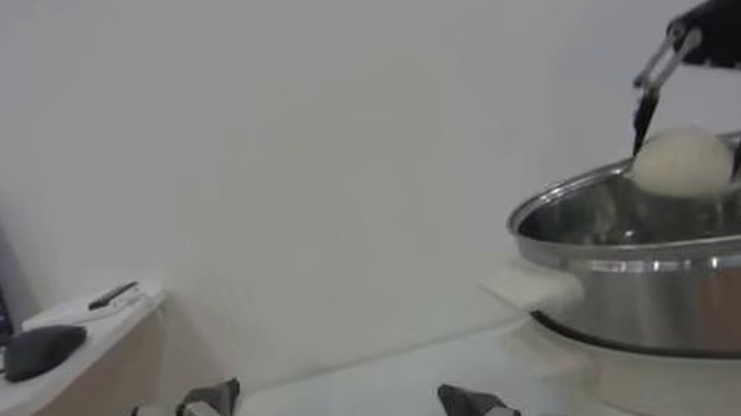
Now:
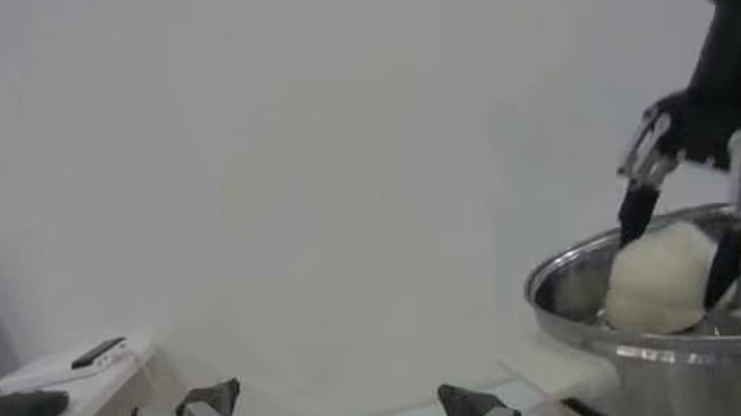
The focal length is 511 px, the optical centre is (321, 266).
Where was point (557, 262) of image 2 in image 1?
[543, 198]
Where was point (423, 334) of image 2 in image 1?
[421, 278]
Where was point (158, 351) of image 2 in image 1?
[169, 297]
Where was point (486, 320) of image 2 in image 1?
[483, 264]
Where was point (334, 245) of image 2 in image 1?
[336, 191]
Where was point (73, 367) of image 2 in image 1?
[90, 308]
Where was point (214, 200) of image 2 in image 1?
[219, 149]
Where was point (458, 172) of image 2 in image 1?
[456, 118]
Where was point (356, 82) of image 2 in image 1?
[356, 30]
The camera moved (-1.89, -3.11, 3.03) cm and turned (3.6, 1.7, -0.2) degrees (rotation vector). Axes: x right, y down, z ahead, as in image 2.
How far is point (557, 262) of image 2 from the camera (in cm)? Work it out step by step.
Match in image 1: (543, 198)
Lens distortion: small
With the camera's turn undone = (543, 198) rotated by (-3.6, -1.7, 0.2) degrees = (524, 232)
Shift in x = 524 - 557 = -33 px
Pixels from centre = 524 - 321 = 203 px
Depth = (focal length * move right - pixels from centre * move ahead) / shift = (511 * (-1.89) - 203 * 3.03) / (-33) = (-965.79 - 615.09) / (-33) = -1580.88 / (-33) = 47.9 cm
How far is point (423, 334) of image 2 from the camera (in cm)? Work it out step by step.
Match in image 1: (421, 278)
Lens distortion: small
With the camera's turn undone = (421, 278) rotated by (-3.6, -1.7, 0.2) degrees = (406, 310)
Shift in y = 310 - 334 = -24 px
Pixels from centre = 310 - 266 = 44 px
Depth = (focal length * move down - pixels from centre * move ahead) / shift = (511 * (-3.11) - 44 * 3.03) / (-24) = (-1589.21 - 133.32) / (-24) = -1722.53 / (-24) = 71.8 cm
